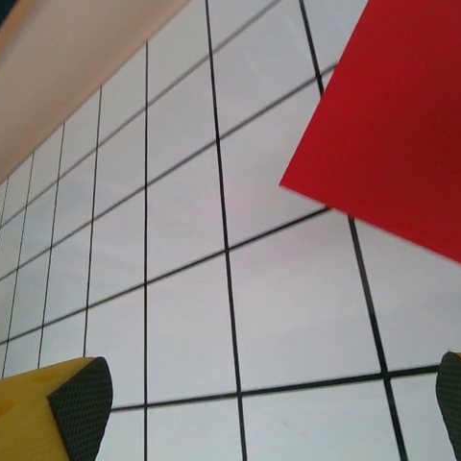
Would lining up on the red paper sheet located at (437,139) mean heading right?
Yes.

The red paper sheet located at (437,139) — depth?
About 20.5 centimeters.

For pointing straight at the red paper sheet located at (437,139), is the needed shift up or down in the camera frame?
Up.

